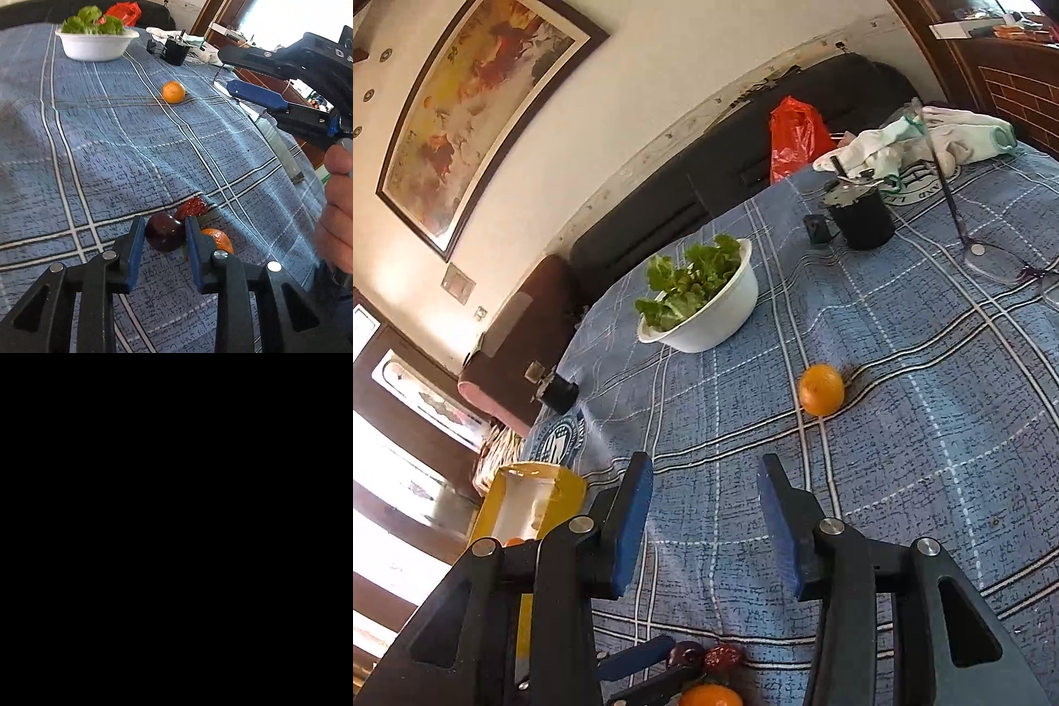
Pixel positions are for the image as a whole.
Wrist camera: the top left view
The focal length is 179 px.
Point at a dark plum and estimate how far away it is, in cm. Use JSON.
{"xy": [165, 235], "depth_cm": 11.3}
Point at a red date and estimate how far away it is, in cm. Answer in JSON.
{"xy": [192, 206], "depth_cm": 14.3}
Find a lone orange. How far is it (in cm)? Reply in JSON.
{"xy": [173, 92], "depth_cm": 23.1}
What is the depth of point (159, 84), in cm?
26.6
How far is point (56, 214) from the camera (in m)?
0.111
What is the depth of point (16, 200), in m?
0.102
